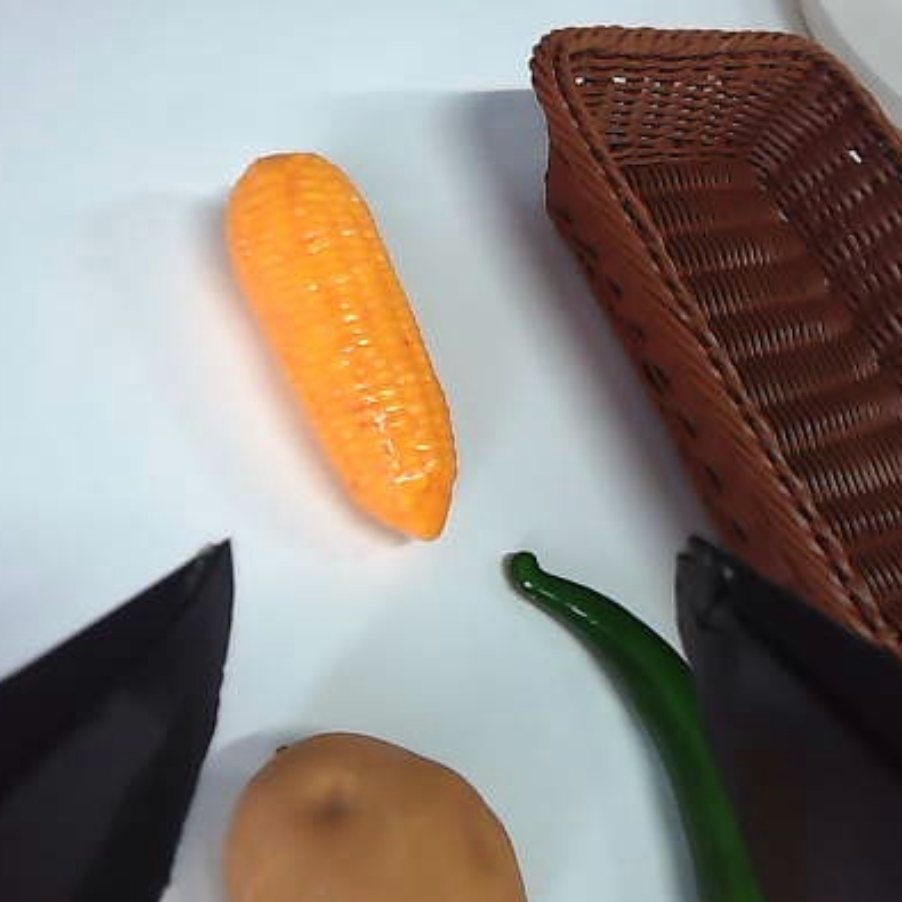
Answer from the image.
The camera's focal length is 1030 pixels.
Query: Were the photo printed and hung upside down on a wall, which of the ridged orange corn or the potato would be seen nearer the ceiling?
Result: the potato
Query: Turn the image upside down: which of the potato or the ridged orange corn would now appear lower?
Result: the ridged orange corn
